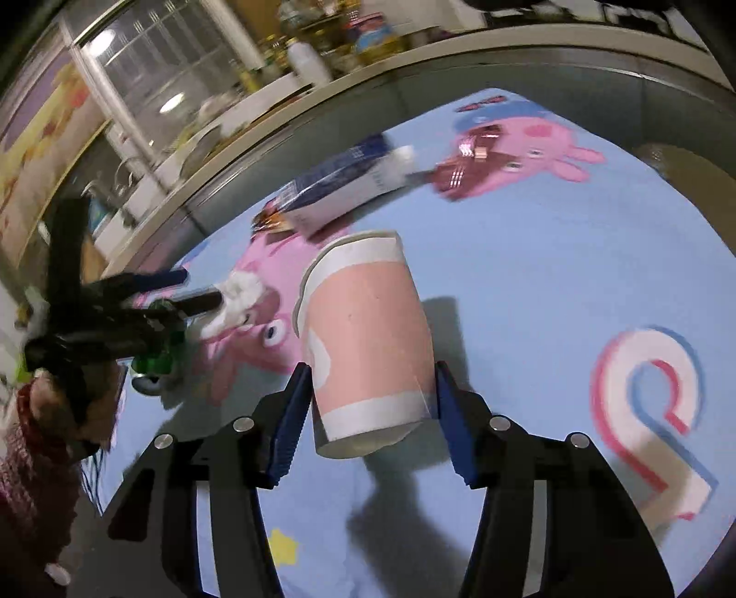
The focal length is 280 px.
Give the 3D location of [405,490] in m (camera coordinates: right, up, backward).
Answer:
(0.017, -0.090, -0.112)

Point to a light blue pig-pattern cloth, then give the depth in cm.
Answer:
(528, 285), 14.3 cm

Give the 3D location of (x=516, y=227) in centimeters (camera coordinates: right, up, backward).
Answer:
(9.9, 4.9, -17.0)

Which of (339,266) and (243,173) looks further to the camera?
(243,173)

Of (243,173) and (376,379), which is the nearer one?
(376,379)

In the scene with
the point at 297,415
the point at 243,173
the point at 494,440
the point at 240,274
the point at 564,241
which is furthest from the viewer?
the point at 243,173

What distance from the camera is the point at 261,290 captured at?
25.1cm

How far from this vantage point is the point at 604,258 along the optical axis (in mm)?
125

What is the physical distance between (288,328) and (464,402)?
0.522 ft

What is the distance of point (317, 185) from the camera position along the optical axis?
0.769ft

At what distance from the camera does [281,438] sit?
73 millimetres

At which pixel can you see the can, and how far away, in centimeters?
[158,363], 21.2 centimeters

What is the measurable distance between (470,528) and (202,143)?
1.34 meters

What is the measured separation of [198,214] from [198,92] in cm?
84.7

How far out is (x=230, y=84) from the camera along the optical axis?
0.94 m

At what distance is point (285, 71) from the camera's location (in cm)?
97.9

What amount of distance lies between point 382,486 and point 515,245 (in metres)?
0.16

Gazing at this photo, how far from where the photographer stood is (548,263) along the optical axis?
0.14 metres

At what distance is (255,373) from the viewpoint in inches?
7.92
